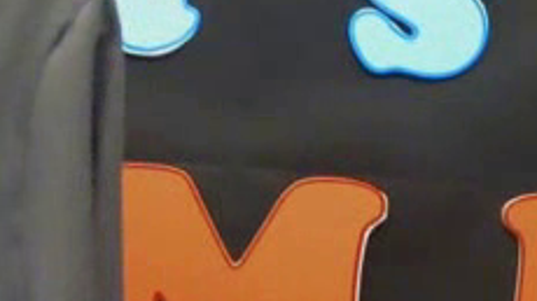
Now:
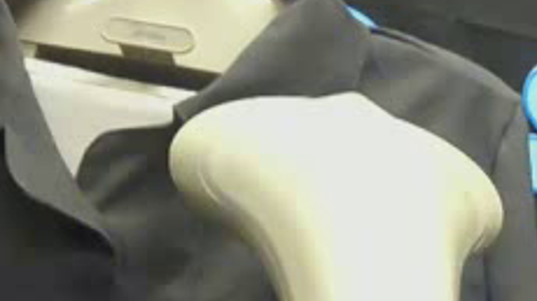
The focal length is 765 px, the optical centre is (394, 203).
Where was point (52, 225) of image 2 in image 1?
out of view
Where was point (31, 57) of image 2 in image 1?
out of view
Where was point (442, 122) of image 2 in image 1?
out of view
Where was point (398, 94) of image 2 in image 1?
out of view
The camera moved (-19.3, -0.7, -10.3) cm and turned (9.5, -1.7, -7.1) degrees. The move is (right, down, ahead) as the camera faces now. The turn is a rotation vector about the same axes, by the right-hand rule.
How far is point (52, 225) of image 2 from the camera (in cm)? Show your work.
In image 1: out of view, so can't triangulate
Depth ≈ 33.6 cm
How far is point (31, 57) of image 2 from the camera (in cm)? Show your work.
In image 1: out of view, so can't triangulate
Depth ≈ 37.5 cm
